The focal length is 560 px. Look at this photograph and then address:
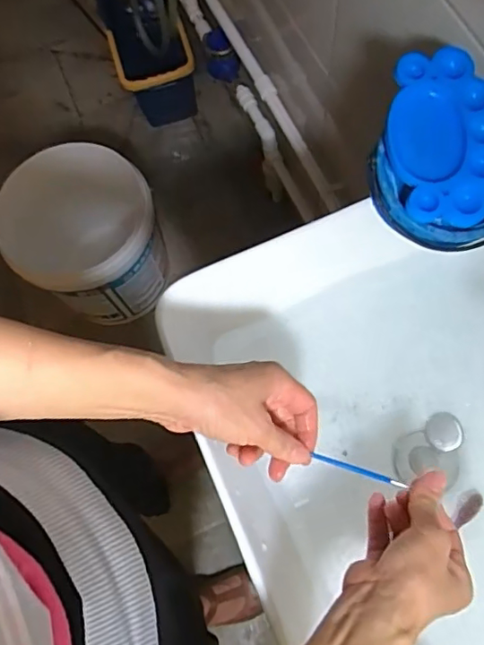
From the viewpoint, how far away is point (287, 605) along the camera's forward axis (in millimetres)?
462

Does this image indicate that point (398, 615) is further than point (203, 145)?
No

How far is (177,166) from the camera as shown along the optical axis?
157.5cm

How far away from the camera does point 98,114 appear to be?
5.114 feet

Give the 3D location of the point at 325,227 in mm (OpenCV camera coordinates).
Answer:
(80, -91, 535)

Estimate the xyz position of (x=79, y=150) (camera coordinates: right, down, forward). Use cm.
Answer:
(-33.5, -35.4, 115.7)

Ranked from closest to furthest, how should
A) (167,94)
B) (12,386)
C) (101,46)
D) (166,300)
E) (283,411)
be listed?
(12,386) < (283,411) < (166,300) < (167,94) < (101,46)

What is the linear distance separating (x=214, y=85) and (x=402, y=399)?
3.933 feet

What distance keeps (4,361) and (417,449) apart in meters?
0.388

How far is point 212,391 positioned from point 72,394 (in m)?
0.092

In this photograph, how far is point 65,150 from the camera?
3.788 ft

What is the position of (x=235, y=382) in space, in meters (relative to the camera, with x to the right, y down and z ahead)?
(-0.005, 0.042, 0.403)

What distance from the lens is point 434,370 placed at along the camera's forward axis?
56.7cm

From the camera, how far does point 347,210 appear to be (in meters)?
0.531

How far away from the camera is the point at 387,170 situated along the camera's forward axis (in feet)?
1.580

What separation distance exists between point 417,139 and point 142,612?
41.6 centimetres

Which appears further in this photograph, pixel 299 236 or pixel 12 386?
pixel 299 236

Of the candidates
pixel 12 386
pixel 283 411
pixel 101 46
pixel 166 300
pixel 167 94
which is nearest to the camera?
pixel 12 386

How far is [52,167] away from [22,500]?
3.108ft

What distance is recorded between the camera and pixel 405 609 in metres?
0.362

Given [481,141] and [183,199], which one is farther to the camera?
[183,199]

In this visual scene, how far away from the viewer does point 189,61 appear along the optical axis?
4.608 ft

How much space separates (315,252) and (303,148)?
570 mm
